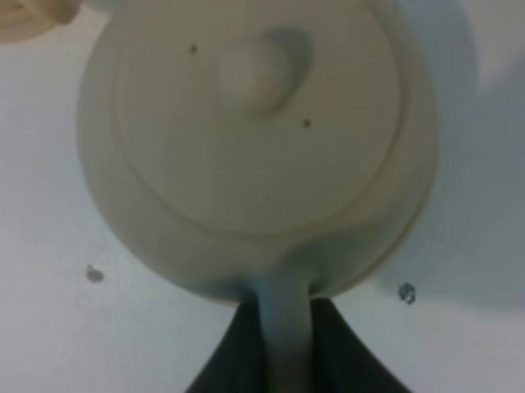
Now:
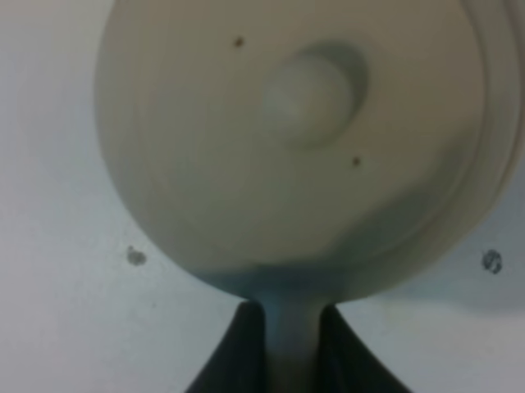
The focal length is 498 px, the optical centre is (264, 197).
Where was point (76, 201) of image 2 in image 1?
[44, 222]
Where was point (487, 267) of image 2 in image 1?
[403, 298]
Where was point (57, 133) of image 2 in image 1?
[31, 160]
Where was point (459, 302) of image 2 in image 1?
[379, 328]
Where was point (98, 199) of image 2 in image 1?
[64, 221]
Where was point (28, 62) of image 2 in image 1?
[11, 98]
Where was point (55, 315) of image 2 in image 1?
[18, 325]
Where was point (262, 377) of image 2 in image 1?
on the gripper
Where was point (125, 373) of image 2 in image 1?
[79, 382]
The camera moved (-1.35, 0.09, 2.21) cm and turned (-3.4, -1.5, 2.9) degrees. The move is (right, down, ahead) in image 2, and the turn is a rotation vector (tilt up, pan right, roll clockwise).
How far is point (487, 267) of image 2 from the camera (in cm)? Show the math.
In image 1: (403, 298)
Lens distortion: small
Corrected for the turn = (403, 298) rotated by (3.4, 1.5, -2.9) degrees = (420, 261)
Shift in x = 420 - 487 = -67 px
Pixels from centre = 420 - 264 = 156 px
Depth = (focal length * move right - pixels from centre * move ahead) / shift = (498 * (-1.35) - 156 * 2.21) / (-67) = (-672.3 - 344.76) / (-67) = -1017.06 / (-67) = 15.2 cm
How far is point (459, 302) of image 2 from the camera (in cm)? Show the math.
In image 1: (379, 328)
Lens distortion: small
Corrected for the turn = (379, 328) rotated by (3.4, 1.5, -2.9) degrees = (397, 291)
Shift in x = 397 - 459 = -62 px
Pixels from centre = 397 - 264 = 133 px
Depth = (focal length * move right - pixels from centre * move ahead) / shift = (498 * (-1.35) - 133 * 2.21) / (-62) = (-672.3 - 293.93) / (-62) = -966.23 / (-62) = 15.6 cm
